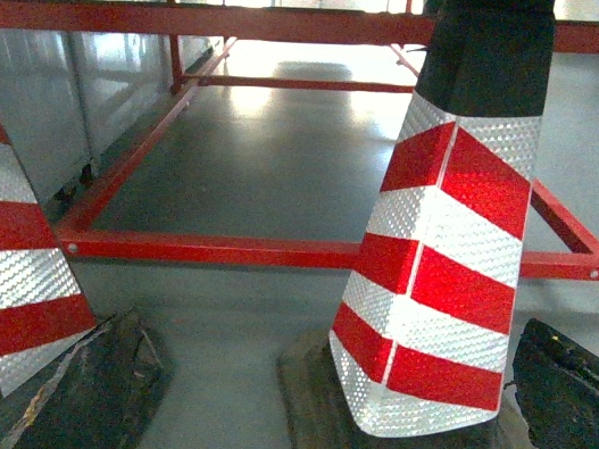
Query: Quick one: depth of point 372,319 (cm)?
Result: 58.4 cm
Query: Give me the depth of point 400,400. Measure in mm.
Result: 578 mm
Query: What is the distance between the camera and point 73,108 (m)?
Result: 1.193 m
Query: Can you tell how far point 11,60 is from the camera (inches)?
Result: 37.2 in
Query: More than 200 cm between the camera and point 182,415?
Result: nope
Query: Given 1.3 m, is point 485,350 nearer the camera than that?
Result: yep
